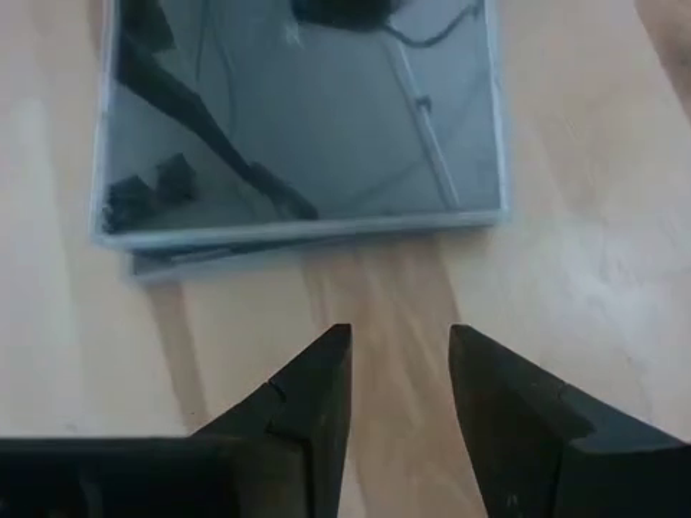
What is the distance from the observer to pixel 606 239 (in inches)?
5.65

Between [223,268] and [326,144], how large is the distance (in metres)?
0.057

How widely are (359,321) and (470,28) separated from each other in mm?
105

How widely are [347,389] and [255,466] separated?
0.175 feet

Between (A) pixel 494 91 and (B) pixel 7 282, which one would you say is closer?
(A) pixel 494 91

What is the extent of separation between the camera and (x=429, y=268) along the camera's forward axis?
0.153 meters

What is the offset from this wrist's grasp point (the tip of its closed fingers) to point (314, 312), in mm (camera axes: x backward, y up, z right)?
(-48, 1, -23)

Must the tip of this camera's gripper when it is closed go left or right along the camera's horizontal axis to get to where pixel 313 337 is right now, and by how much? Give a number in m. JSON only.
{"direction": "left", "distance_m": 0.024}

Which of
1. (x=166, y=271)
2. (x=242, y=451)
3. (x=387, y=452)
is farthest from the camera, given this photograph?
(x=166, y=271)

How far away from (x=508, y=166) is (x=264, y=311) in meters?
0.096

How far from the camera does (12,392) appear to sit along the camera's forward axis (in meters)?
0.174

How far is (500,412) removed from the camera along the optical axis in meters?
0.076

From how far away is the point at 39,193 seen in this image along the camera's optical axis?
0.187 meters

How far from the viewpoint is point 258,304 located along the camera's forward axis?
162mm

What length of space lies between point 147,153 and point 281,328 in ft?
0.243

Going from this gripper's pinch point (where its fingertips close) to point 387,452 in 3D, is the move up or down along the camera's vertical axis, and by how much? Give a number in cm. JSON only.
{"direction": "down", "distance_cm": 4.1}

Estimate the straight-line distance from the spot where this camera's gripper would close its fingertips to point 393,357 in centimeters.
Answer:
4.3

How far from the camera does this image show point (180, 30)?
0.165 meters

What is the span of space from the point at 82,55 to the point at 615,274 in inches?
8.66

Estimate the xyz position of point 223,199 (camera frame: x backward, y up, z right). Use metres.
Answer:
(-0.152, 0.019, -0.039)

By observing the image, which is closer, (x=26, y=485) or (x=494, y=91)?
(x=26, y=485)

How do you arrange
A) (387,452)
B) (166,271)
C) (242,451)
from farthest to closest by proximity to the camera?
1. (166,271)
2. (387,452)
3. (242,451)

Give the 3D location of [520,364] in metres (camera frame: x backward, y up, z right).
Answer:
(-0.081, -0.019, 0.031)

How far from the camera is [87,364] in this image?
0.170 m

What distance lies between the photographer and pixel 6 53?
0.670ft

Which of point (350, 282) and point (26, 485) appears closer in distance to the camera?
point (26, 485)

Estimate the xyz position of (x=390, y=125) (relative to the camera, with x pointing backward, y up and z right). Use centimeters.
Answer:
(-15.1, 4.3, 1.5)
